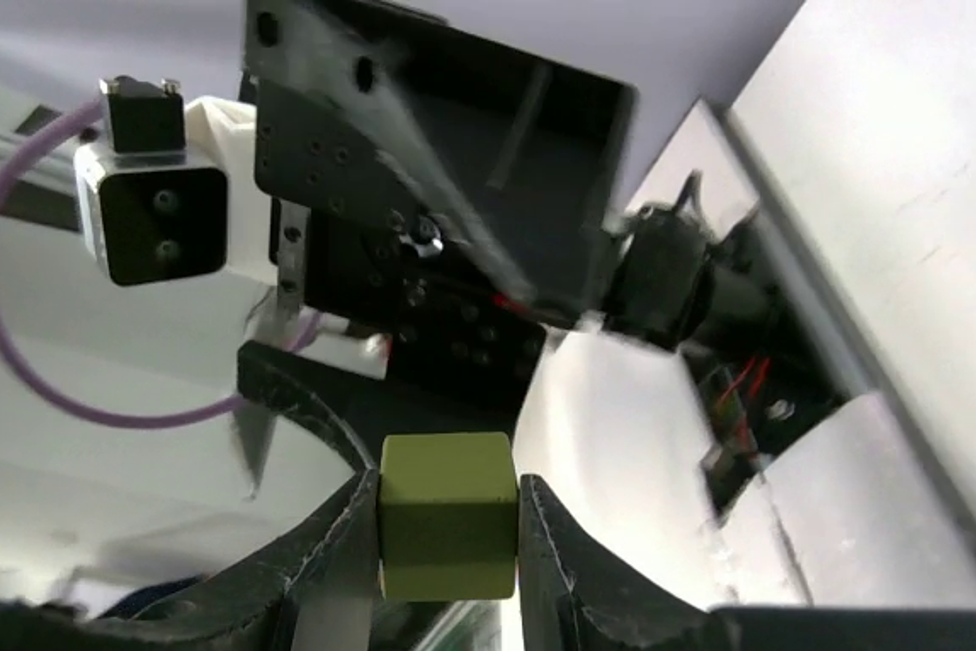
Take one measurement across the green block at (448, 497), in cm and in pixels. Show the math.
True span ≈ 3.7 cm
Endpoints: (448, 435), (448, 600)
Apparent span = 600 − 435 = 165 px
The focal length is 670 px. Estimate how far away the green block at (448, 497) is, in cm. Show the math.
Distance from the camera = focal length × true span ÷ apparent span = 670 × 3.7 ÷ 165 = 15.0 cm
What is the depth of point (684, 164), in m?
0.649
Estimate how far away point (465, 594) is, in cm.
14.9
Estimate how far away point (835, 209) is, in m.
0.451
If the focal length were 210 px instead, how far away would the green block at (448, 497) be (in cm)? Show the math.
Distance from the camera = focal length × true span ÷ apparent span = 210 × 3.7 ÷ 165 = 4.7 cm
